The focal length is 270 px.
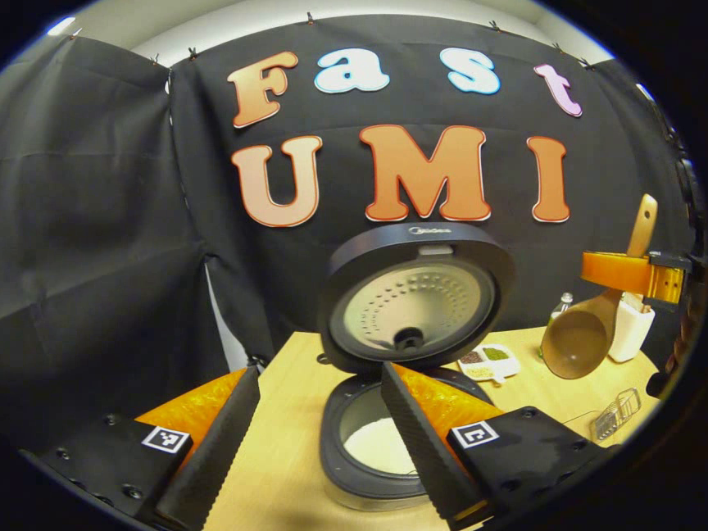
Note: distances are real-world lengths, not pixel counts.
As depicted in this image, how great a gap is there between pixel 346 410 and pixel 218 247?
2.899 feet

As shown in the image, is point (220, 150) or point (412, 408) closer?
point (412, 408)

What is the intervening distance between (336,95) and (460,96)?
394 millimetres

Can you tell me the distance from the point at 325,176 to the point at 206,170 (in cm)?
48.2

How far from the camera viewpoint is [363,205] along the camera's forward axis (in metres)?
0.76

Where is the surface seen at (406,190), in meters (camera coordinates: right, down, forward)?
(0.154, -0.240, 0.714)

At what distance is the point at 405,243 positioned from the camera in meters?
0.22

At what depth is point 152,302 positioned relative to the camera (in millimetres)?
641

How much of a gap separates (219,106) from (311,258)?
2.482 ft

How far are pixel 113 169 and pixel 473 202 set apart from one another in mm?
1061

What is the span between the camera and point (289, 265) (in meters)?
0.89

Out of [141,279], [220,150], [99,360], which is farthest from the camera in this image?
[220,150]

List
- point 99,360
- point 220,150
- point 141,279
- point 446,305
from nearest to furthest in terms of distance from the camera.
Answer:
point 446,305 < point 99,360 < point 141,279 < point 220,150

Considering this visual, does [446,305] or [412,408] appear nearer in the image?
[412,408]

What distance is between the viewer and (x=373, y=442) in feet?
0.97

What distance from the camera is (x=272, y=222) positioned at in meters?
0.84

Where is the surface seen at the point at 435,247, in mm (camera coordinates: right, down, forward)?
(73, -18, 226)

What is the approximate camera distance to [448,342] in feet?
1.13

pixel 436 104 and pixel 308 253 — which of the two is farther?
pixel 308 253

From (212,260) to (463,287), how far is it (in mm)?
968

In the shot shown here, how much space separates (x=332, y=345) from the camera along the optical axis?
0.32m

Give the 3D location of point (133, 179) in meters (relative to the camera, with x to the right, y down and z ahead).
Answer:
(-0.676, -0.313, 0.559)

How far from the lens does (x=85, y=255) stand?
1.289 feet
